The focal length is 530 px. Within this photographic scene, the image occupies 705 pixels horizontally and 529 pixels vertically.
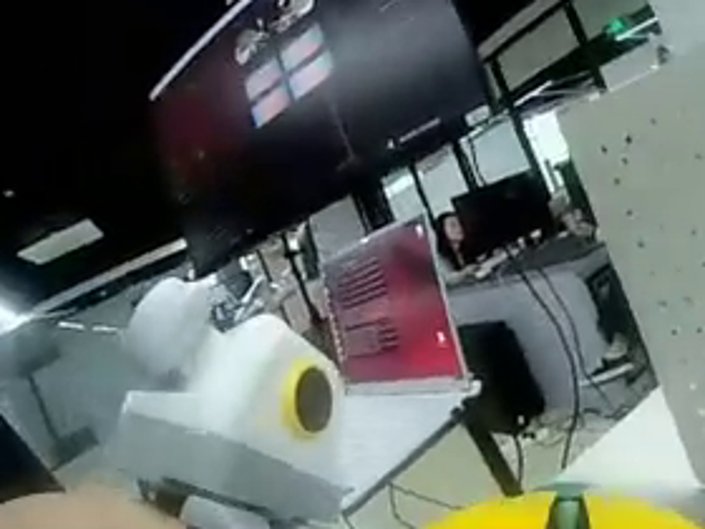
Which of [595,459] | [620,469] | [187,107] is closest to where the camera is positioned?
[620,469]

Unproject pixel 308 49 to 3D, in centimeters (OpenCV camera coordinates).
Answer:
(-7.7, -28.6, 69.3)

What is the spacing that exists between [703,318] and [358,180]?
0.473 metres

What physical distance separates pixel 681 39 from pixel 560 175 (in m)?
2.118

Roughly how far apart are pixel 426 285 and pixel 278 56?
389 mm

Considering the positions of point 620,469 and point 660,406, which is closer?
point 620,469

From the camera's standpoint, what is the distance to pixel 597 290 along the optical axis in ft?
7.210

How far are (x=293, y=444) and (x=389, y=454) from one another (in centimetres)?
50.1

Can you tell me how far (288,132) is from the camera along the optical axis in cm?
74.2

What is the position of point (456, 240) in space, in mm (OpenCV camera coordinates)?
(638, -146, 3205)

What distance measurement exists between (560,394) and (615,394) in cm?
29.3

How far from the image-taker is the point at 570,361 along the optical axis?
2.361 meters

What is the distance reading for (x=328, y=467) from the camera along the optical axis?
0.181 metres

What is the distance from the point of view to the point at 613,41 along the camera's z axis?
3.368 meters

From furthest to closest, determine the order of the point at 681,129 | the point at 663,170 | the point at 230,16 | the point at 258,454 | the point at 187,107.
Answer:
the point at 187,107
the point at 230,16
the point at 663,170
the point at 681,129
the point at 258,454

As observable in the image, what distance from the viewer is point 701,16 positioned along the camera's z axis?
2.085m

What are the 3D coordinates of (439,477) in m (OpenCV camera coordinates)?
(0.361, 1.028, 2.426)

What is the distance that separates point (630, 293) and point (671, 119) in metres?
0.156

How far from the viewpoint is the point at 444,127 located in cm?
60.0

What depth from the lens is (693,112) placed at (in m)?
0.275

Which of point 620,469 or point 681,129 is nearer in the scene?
point 681,129

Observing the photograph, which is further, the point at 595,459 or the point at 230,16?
the point at 230,16

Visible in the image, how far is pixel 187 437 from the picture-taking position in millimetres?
147
